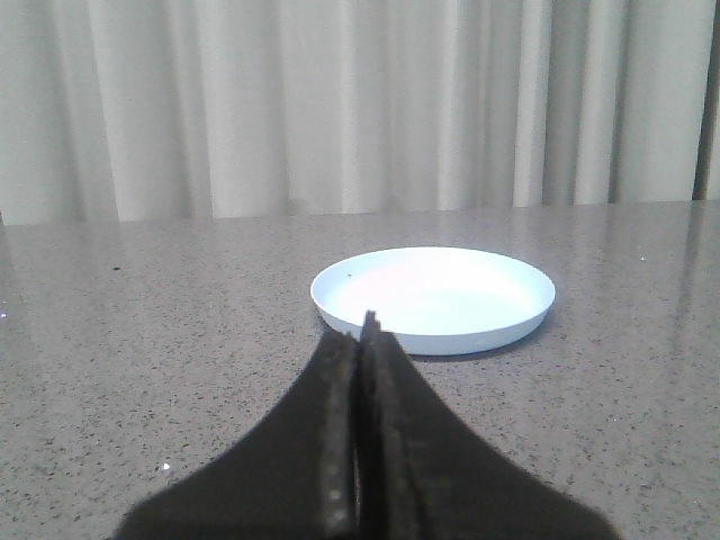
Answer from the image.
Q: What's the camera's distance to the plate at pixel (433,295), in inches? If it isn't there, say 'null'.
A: 17.9 in
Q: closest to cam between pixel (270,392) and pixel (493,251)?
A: Pixel (270,392)
